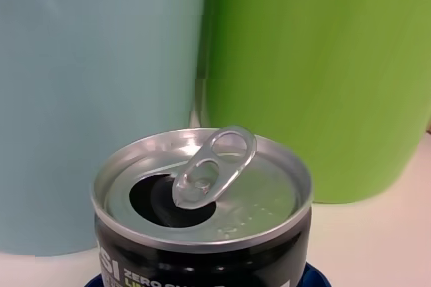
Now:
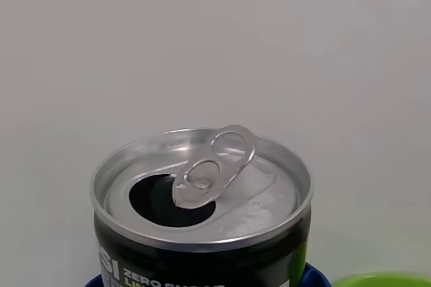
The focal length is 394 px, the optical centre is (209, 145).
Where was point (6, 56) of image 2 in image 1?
out of view
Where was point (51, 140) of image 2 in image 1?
out of view
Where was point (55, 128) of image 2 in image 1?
out of view
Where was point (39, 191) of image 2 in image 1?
out of view
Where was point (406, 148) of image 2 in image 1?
out of view
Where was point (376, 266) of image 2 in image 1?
out of view
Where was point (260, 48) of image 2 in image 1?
out of view
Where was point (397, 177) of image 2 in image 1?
out of view
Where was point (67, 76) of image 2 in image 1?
out of view
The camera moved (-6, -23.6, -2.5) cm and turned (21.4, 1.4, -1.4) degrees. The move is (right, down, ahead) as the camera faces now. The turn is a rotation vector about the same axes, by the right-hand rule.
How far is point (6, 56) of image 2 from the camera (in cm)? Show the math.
Same point in image 1: out of view, so can't triangulate
Depth: about 18.0 cm
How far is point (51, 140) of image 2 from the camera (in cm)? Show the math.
Same point in image 1: out of view, so can't triangulate
Depth: about 19.8 cm
